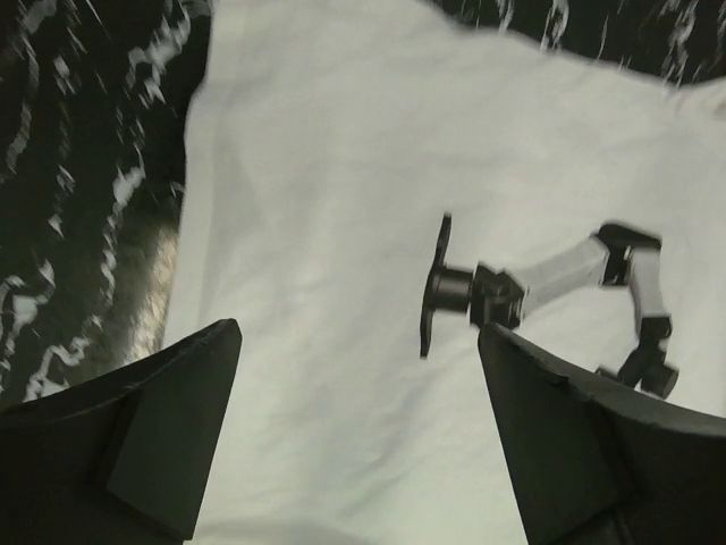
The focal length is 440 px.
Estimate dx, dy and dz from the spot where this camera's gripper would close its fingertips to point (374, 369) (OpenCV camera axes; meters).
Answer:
(0.010, 0.058, 0.221)

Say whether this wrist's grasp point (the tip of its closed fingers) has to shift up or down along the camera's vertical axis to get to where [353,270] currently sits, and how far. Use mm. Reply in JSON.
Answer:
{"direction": "up", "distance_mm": 24}

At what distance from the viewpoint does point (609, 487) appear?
7.2 cm

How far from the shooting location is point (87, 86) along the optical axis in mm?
296

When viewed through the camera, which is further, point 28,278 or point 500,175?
point 500,175

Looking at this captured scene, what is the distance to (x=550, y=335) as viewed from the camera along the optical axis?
1.339 feet

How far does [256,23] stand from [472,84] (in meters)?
0.174

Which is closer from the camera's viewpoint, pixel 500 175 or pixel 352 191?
pixel 352 191

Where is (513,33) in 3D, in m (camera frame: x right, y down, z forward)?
(0.124, -0.203, 0.365)

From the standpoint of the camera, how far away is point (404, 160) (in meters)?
0.356

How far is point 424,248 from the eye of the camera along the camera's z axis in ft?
1.209

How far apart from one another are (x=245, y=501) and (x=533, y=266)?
1.037 feet

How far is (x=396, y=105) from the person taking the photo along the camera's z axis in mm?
349

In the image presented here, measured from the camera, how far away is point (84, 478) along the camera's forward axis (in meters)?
0.069

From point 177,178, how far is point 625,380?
1.467ft

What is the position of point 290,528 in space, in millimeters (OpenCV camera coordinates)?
(-62, 212, 369)

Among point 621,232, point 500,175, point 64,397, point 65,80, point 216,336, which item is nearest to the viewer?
point 64,397

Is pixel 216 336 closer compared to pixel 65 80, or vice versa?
pixel 216 336

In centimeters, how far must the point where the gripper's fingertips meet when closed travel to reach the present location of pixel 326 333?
21.1

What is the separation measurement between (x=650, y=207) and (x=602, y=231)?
5.8cm

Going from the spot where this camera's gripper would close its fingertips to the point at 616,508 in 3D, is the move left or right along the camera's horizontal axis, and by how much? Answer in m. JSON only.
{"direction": "right", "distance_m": 0.043}

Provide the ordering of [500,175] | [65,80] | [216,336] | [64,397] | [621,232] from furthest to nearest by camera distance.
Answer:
[621,232]
[500,175]
[65,80]
[216,336]
[64,397]

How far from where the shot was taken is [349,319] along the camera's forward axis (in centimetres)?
36.0

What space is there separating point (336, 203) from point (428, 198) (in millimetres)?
77

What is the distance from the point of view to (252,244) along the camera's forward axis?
1.097ft

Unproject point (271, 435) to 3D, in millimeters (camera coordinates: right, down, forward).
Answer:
(-75, 128, 355)

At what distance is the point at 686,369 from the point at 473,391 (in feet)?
0.802
